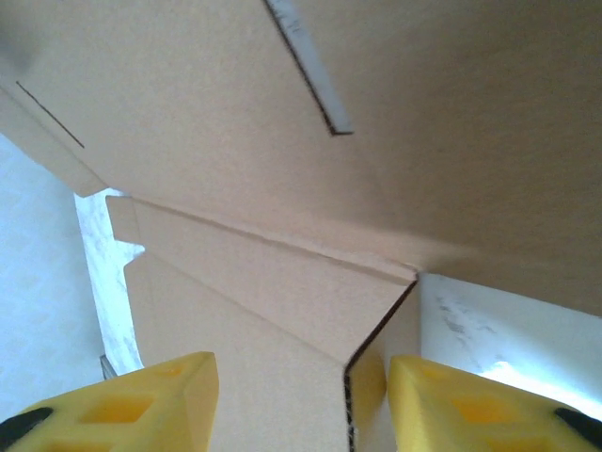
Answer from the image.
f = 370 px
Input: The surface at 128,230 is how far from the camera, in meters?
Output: 0.347 m
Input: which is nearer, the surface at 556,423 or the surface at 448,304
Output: the surface at 556,423
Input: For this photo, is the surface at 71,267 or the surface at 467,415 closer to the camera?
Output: the surface at 467,415
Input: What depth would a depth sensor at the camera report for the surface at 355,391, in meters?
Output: 0.090 m
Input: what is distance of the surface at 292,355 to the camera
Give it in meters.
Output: 0.171 m
